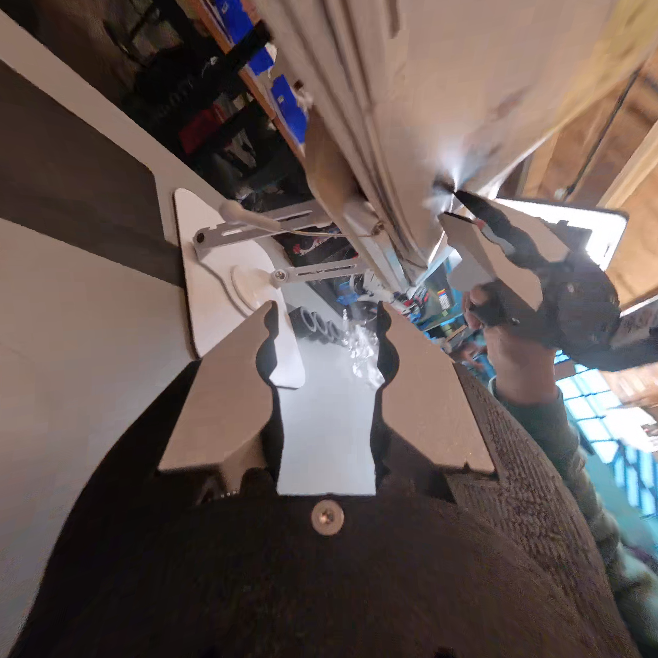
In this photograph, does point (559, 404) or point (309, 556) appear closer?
point (309, 556)

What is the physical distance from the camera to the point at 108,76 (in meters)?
1.526

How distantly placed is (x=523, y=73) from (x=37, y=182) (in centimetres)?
27.9

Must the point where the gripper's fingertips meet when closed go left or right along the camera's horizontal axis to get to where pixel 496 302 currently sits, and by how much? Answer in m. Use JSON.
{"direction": "right", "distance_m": 0.134}

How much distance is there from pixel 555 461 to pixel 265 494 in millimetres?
342

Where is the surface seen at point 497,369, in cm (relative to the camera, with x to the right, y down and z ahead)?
(17.9, 4.3, 29.4)

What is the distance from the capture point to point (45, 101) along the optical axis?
0.660 feet

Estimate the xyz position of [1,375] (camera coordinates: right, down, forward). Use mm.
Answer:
(-139, 20, 117)

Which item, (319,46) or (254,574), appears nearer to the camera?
(254,574)

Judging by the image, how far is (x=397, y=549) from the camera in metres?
0.046

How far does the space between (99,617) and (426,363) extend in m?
0.089

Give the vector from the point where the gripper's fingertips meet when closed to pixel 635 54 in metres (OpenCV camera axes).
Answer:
(0.189, -0.155, 0.018)

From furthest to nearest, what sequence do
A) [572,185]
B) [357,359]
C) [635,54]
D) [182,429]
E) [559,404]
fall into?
1. [572,185]
2. [357,359]
3. [559,404]
4. [635,54]
5. [182,429]

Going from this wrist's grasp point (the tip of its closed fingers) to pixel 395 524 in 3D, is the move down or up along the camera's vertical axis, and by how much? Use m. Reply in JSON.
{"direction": "down", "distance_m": 0.049}

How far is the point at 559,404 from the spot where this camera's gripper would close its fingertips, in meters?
0.280

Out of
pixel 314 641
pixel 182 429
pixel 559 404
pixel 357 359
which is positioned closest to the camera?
pixel 314 641

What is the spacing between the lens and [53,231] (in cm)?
16.4

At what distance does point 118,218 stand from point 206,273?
7.9 centimetres

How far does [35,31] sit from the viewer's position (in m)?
1.209

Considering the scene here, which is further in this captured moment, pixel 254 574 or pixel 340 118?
pixel 340 118

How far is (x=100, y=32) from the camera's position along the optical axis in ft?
5.365

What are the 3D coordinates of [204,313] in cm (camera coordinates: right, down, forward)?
(-10.8, -1.4, 24.0)

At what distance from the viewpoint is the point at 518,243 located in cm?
22.5

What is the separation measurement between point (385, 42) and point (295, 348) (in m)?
0.308

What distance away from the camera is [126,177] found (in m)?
0.239

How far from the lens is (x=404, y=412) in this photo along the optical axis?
2.95 inches

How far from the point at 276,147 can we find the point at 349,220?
1.973m
